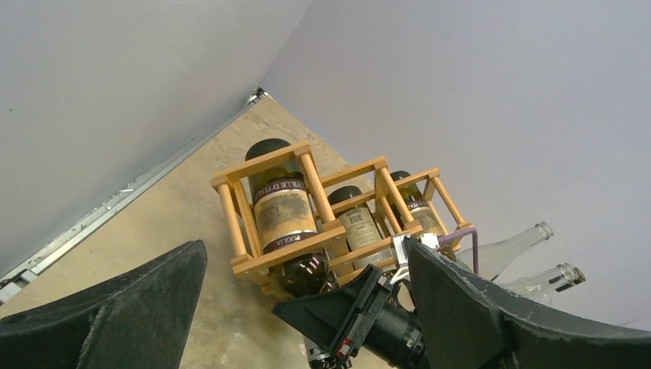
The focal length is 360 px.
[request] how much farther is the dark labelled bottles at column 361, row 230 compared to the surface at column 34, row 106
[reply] 345 millimeters
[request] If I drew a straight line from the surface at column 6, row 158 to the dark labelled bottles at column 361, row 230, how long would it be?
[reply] 480 millimeters
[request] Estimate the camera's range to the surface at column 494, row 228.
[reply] 951 millimeters
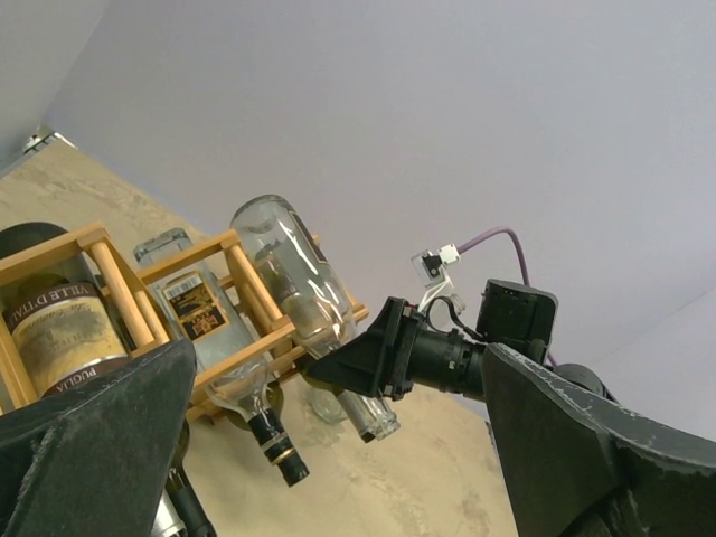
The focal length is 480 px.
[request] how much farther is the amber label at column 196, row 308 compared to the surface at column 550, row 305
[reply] 73 millimeters
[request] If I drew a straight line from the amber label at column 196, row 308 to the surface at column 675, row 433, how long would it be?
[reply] 487 millimeters
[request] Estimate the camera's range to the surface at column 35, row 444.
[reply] 75 millimeters
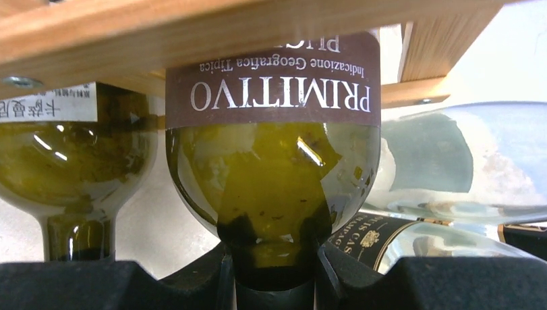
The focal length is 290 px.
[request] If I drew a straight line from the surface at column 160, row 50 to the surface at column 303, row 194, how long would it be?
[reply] 49 millimeters
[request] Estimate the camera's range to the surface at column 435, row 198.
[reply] 216 millimeters
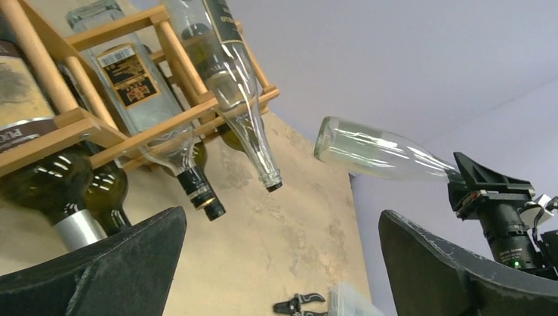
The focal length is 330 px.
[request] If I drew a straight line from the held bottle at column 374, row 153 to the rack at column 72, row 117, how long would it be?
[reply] 426 millimeters
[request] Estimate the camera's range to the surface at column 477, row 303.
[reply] 66 millimeters
